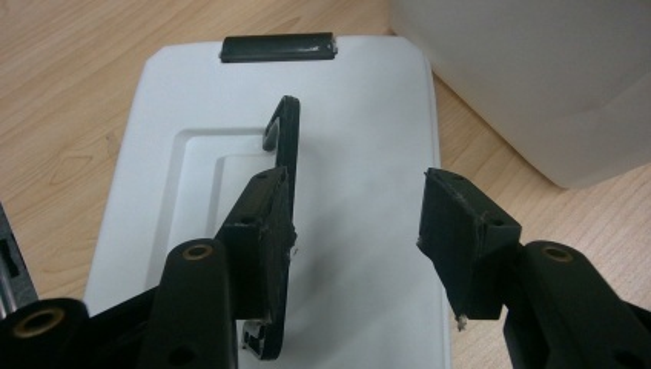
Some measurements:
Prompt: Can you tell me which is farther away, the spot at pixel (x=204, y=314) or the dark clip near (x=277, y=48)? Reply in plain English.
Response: Depth comparison of the spot at pixel (x=204, y=314) and the dark clip near (x=277, y=48): the farther is the dark clip near (x=277, y=48).

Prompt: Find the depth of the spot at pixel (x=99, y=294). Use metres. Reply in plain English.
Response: The spot at pixel (x=99, y=294) has a depth from the camera of 0.16 m.

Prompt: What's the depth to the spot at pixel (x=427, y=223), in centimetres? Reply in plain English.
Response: Along the camera's viewing axis, the spot at pixel (x=427, y=223) is 10 cm out.

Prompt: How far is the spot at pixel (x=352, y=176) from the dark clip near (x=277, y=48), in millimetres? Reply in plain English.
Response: The real-world distance between the spot at pixel (x=352, y=176) and the dark clip near (x=277, y=48) is approximately 89 mm.

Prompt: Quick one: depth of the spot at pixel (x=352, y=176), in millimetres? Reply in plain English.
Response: The camera is separated from the spot at pixel (x=352, y=176) by 173 mm.

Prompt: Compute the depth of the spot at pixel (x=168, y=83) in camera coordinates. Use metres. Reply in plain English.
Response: The spot at pixel (x=168, y=83) has a depth from the camera of 0.20 m.

